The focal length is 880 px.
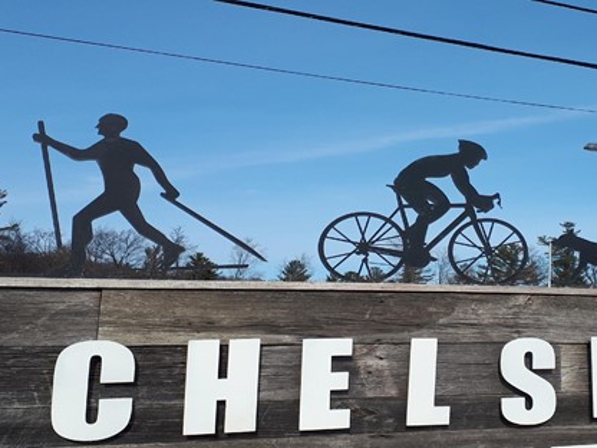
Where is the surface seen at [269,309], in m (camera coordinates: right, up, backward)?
(-0.11, -0.33, -3.44)

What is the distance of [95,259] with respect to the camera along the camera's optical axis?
398cm

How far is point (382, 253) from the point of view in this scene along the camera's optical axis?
4424 mm

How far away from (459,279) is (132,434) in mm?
1972

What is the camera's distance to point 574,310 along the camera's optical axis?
380 cm

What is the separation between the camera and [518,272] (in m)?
4.44

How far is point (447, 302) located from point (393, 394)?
44 centimetres

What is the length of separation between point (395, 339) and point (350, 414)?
1.15 ft

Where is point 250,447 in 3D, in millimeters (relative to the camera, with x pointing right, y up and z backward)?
(-183, -855, -3365)

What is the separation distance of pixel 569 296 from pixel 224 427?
1616mm

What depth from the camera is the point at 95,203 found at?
387 cm

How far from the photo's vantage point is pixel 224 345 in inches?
133

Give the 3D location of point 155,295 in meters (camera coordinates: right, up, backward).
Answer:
(-0.54, -0.27, -3.36)

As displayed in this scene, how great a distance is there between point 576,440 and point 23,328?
232 cm

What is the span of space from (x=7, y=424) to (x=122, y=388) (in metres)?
0.41

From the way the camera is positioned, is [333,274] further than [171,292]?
Yes

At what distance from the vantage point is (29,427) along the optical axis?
3165 mm

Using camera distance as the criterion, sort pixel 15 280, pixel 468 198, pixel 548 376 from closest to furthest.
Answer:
pixel 15 280 → pixel 548 376 → pixel 468 198

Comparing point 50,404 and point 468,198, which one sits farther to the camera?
point 468,198

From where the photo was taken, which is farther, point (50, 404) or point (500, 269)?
point (500, 269)

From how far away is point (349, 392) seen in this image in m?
3.49

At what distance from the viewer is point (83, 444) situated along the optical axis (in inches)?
126

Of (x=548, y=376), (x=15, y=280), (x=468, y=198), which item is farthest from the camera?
(x=468, y=198)
